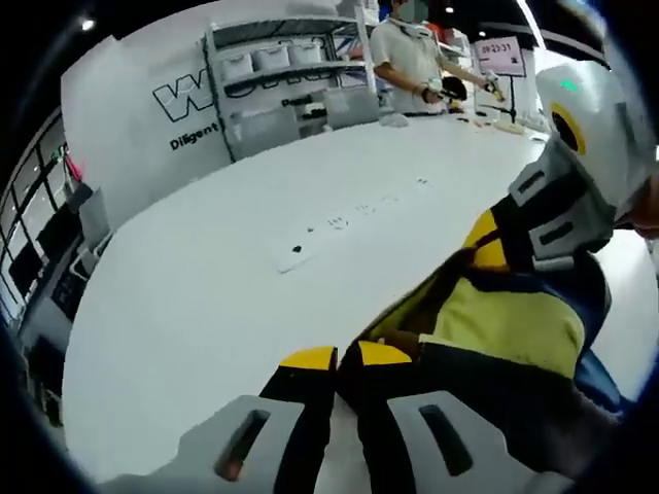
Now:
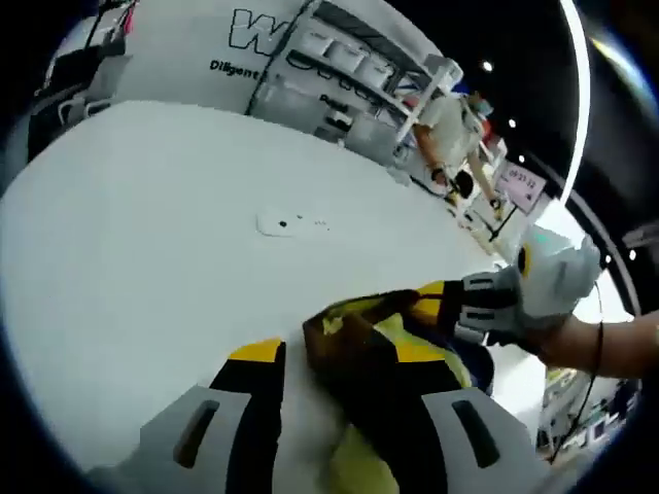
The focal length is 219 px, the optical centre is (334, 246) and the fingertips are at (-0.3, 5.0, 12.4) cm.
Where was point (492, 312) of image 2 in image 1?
[567, 219]
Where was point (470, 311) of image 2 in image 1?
[541, 233]
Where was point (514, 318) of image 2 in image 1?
[598, 214]
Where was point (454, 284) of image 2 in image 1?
[504, 205]
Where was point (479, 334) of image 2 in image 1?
[567, 259]
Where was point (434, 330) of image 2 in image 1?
[514, 275]
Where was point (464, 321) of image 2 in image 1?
[541, 252]
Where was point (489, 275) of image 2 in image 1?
[536, 165]
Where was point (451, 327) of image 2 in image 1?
[530, 267]
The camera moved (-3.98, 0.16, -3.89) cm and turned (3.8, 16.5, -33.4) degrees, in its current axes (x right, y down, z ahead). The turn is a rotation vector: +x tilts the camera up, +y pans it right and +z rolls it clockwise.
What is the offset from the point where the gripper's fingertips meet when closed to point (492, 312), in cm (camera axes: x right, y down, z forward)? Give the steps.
In image 1: (567, 219)
Lens distortion: too large to triangulate
Depth by eye ≈ 15.1 cm
Right of the camera ≈ 14.1 cm
Down from the camera ≈ 5.9 cm
From the fingertips = (right, down, depth) - fingertips = (14.1, 5.9, 15.1) - (-0.3, 5.0, 12.4) = (14.4, 0.9, 2.7) cm
Between the fingers? no
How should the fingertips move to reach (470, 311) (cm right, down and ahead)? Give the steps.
In image 1: (541, 233)
Lens distortion: too large to triangulate
Depth by eye ≈ 16.6 cm
Right of the camera ≈ 12.4 cm
Down from the camera ≈ 5.9 cm
From the fingertips = (right, down, depth) - fingertips = (12.4, 5.9, 16.6) - (-0.3, 5.0, 12.4) = (12.7, 0.9, 4.2) cm
Between the fingers? no
